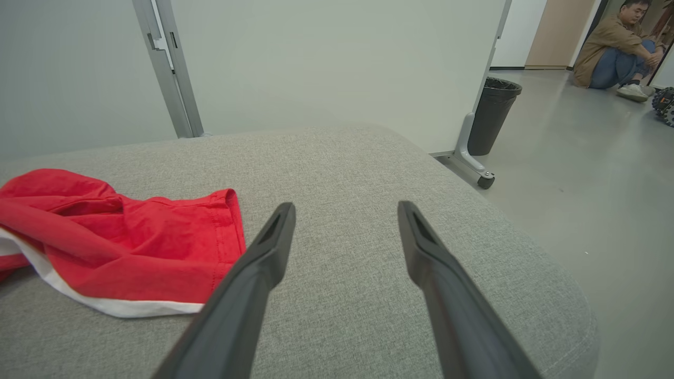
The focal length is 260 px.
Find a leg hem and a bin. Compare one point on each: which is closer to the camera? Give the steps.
Leg hem: pixel (226, 231), depth ~ 23.9 cm
Bin: pixel (492, 112), depth ~ 108.6 cm
Compare the depths: 23.9 < 108.6
Closer to the camera: leg hem
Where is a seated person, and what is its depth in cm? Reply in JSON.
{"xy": [614, 48], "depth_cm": 217.2}
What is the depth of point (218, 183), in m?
0.305
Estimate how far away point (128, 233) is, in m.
0.218
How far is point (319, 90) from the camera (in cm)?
76.4
